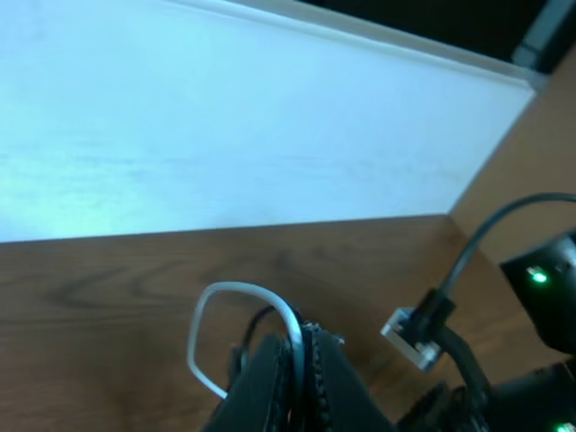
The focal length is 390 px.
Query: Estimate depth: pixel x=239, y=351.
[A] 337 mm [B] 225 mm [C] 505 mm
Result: C
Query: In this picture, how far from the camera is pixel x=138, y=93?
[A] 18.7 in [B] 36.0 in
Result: A
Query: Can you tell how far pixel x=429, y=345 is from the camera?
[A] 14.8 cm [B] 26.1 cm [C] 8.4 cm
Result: B
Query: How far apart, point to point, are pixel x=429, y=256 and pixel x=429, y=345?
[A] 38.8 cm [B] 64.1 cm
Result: B
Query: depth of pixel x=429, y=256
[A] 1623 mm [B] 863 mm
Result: B
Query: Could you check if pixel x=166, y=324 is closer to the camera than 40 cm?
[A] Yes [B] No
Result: B
